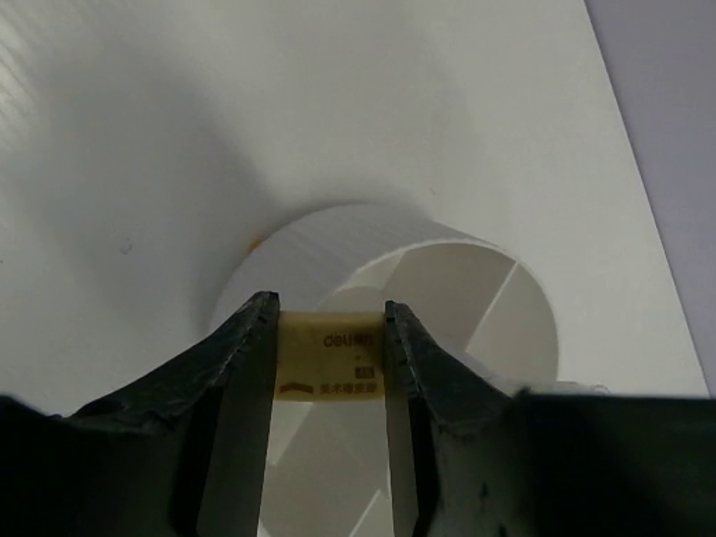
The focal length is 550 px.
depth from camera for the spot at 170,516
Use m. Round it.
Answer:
~0.07 metres
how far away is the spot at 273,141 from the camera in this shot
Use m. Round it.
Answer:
~0.26 metres
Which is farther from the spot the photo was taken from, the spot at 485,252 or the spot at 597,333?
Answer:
the spot at 597,333
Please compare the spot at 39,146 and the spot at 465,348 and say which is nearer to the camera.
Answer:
the spot at 39,146
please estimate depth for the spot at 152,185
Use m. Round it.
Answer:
~0.24 metres
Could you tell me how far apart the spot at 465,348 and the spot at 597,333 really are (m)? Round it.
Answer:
~0.21 metres
